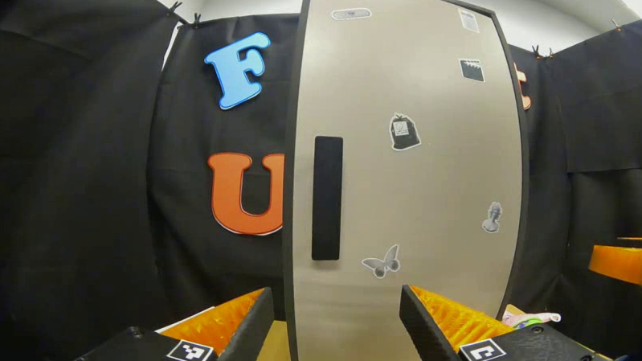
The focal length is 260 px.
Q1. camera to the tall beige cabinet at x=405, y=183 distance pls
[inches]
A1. ~6.6 inches

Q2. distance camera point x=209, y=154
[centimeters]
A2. ~40.4 centimeters

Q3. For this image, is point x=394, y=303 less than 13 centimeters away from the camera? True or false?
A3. False

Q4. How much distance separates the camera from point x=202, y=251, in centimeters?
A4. ~39.0 centimeters

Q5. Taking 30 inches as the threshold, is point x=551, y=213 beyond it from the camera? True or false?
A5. False

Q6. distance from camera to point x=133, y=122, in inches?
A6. ~13.8 inches

